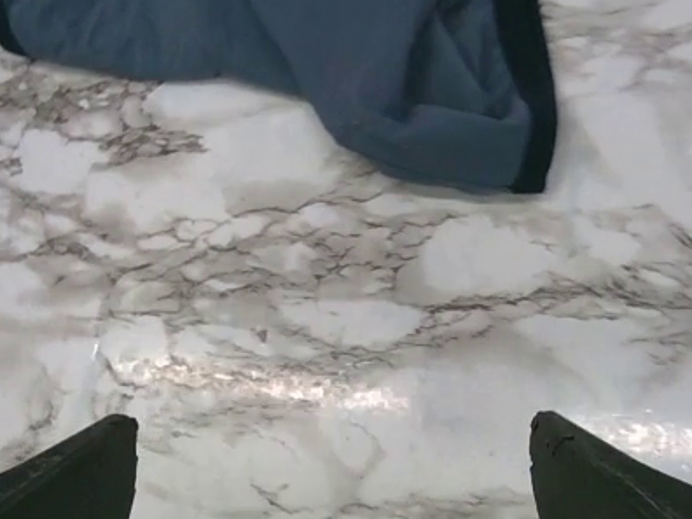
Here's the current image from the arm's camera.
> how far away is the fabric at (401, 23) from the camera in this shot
13.3 inches
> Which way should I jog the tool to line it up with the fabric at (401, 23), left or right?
right
